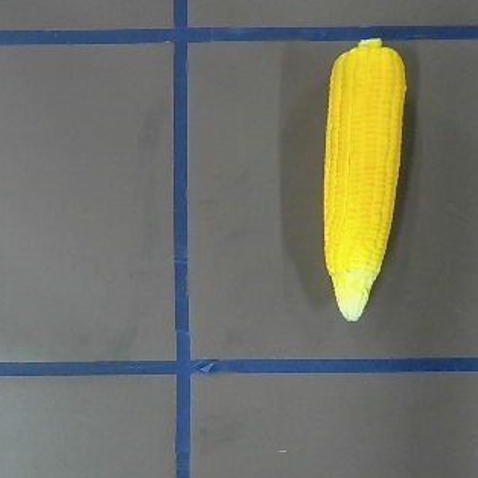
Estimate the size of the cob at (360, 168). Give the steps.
Actual size ≈ 18.8 cm
Edge pixels: (349, 320), (371, 39)
Size in pixels = √((371 - 349)² + (320 - 39)²) = 282 px
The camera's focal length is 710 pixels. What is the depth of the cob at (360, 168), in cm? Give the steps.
Depth = focal length × actual size / size in pixels = 710 × 18.8 / 282 = 47.3 cm
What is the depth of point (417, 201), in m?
0.509
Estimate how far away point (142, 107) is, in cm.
50.6
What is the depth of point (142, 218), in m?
0.510
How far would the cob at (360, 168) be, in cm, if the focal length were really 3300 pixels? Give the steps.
Depth = focal length × actual size / size in pixels = 3300 × 18.8 / 282 = 220.0 cm
